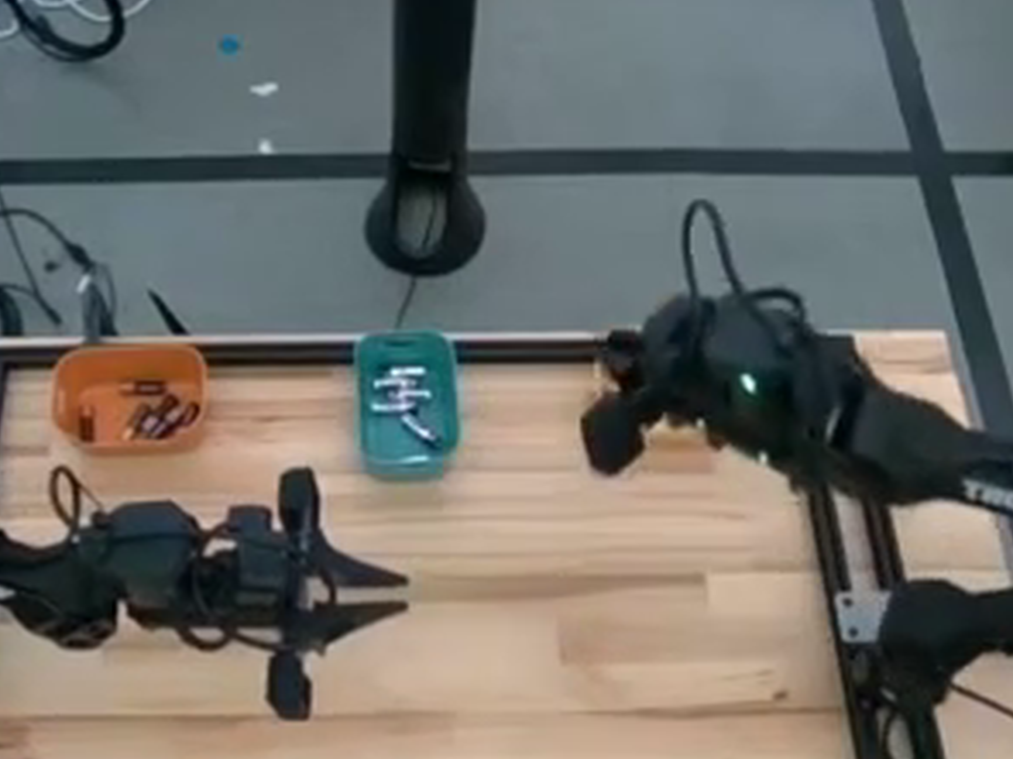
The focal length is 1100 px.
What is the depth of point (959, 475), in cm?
72.6
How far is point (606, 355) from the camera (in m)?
0.912
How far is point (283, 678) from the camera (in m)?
0.784
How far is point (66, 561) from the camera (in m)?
0.816
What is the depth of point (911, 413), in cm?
75.2
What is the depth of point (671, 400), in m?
0.856
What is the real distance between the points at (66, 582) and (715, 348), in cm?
51.6
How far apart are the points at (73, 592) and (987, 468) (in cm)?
64.2
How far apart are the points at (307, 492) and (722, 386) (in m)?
0.325
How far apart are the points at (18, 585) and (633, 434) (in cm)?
47.5
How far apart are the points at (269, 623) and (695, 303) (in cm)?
39.6
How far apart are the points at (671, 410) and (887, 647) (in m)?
0.286
